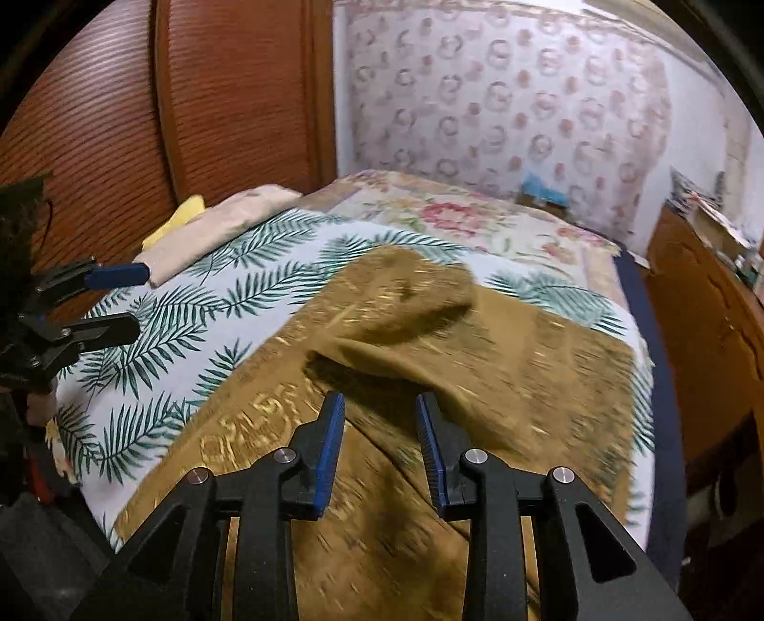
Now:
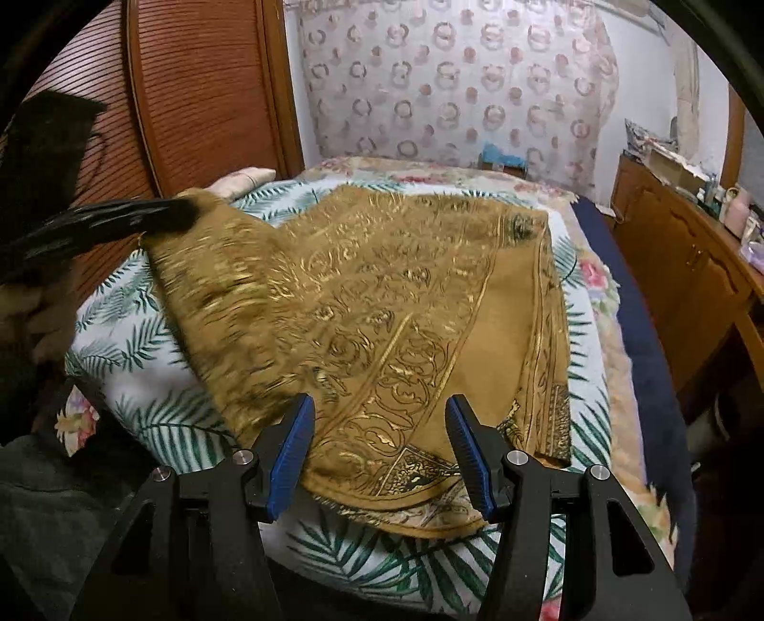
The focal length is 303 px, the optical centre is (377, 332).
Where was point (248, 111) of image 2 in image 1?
[285, 107]
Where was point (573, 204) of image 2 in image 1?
[615, 259]
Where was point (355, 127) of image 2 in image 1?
[395, 137]
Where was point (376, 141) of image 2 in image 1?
[415, 154]
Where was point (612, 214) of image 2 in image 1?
[647, 265]
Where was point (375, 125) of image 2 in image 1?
[416, 138]
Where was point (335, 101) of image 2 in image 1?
[378, 107]
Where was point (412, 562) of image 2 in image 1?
out of view
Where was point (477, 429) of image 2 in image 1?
on the gripper
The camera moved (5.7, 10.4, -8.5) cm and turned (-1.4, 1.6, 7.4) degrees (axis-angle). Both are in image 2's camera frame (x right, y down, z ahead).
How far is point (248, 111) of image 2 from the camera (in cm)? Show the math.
Same point in image 1: (285, 107)
Lens distortion: too large to triangulate
Estimated depth ≈ 95.3 cm
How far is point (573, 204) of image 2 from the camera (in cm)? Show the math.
Same point in image 1: (615, 259)
Lens distortion: too large to triangulate
Estimated depth ≈ 107.7 cm
